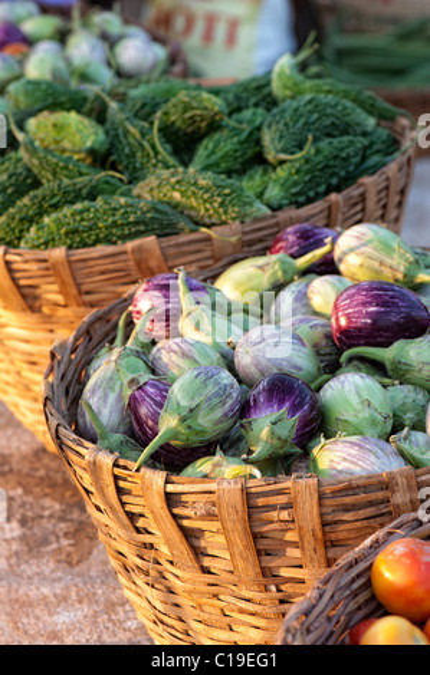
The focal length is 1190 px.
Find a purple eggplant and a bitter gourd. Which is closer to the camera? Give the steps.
Purple eggplant: at (196, 414), depth ≈ 82.3 cm
Bitter gourd: at (105, 223), depth ≈ 109.3 cm
Depths: 82.3 < 109.3
Closer: purple eggplant
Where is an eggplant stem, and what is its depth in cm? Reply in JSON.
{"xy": [366, 354], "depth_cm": 88.0}
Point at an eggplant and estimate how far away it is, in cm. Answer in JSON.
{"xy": [265, 273], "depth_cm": 98.7}
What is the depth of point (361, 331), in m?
0.885
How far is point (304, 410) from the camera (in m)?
0.831
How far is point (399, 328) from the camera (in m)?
0.884
